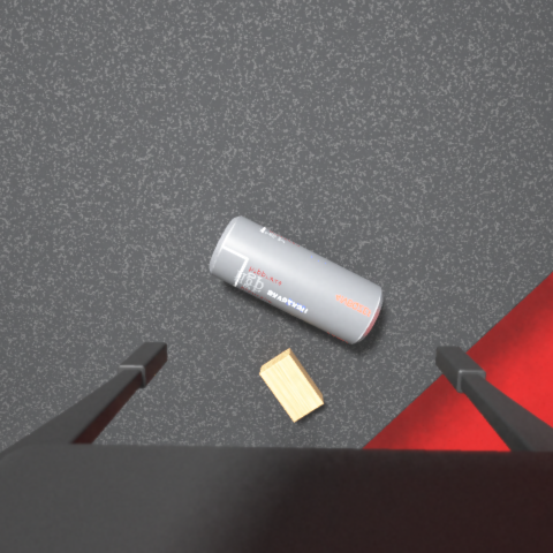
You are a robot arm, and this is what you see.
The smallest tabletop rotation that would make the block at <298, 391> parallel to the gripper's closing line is 55 deg.
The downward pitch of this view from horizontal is 81 deg.
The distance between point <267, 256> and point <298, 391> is 12.5 cm.
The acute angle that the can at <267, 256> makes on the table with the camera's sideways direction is 27 deg.
